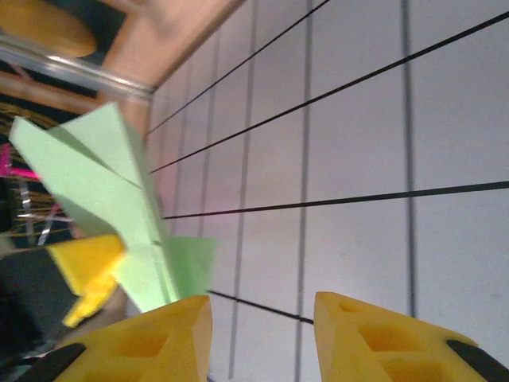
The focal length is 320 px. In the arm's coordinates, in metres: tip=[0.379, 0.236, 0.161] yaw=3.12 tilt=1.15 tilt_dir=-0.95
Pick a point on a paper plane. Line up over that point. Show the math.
Paper plane: at (103, 184)
Going straight down, the gripper lands at: (468, 307)
Offset right in the image ≈ -0.132 m
Offset up in the image ≈ 0.078 m
Image right, in the arm's axes = (cos(yaw), sin(yaw)) = (cos(3.12), sin(3.12)) = (-1.000, 0.022)
Image up, in the arm's axes = (-sin(yaw), cos(yaw)) = (-0.022, -1.000)
Move = offset right · image right + offset up · image up = -0.132 · (-1.000, 0.022) + 0.078 · (-0.022, -1.000) = (0.130, -0.081) m
New position = tip + move = (0.379, 0.236) + (0.130, -0.081) = (0.509, 0.155) m
Length of the move = √(0.130² + (-0.081)²) = 0.153 m
Already lined up (within 0.02 m)? 0.153 ≥ 0.02, so no
